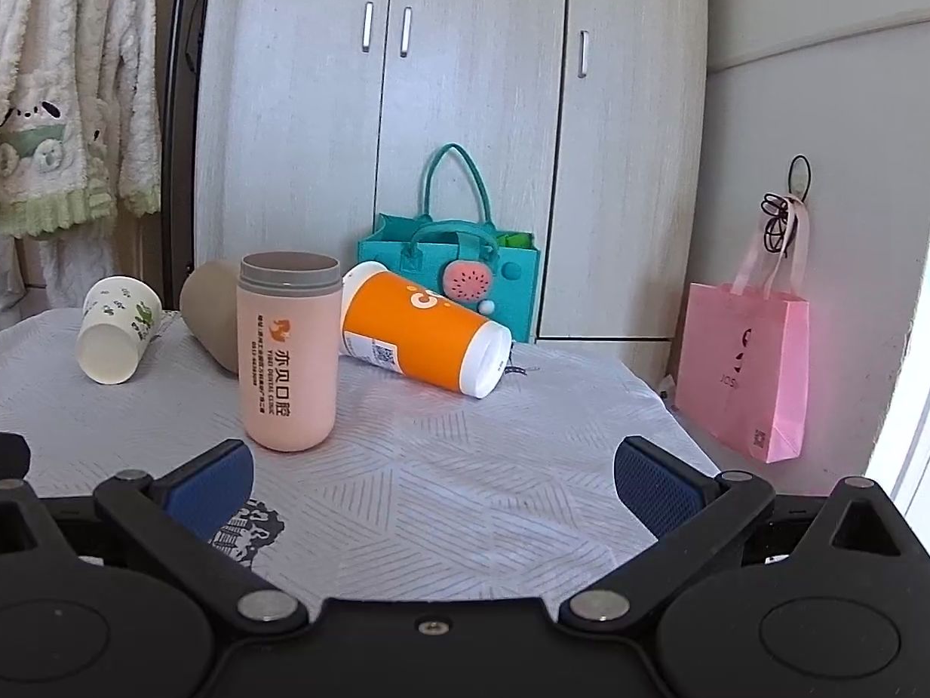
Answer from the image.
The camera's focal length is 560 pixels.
Q1. If the robot picked up the teal bag at (455, 274), which way would it have to carry it in the image to reach the pink bag at (746, 379), down or up?
A1. Down

Q2. Which way, left or right, should the orange cup at (422, 330) be dragged across the image to reach the pink bag at (746, 379)?
A2. Right

Q3. Would the pink cup at (290, 353) be narrow enough for fingers opened to 0.04 m? Yes or no?
A3. No

Q4. Is the pink bag at (746, 379) closer to the camera or farther from it than the tan cup at (210, 312)?
A4. Farther

Q5. Looking at this image, is the tan cup at (210, 312) placed to the right or the left of the wardrobe at (463, 55)?
A5. Left

Q6. Considering only the image's vertical axis, to reach the teal bag at (455, 274), which way does the wardrobe at (463, 55) need to move?
A6. Down

Q7. Which side of the image should the pink cup at (290, 353) move toward to become horizontally centred?
A7. Right

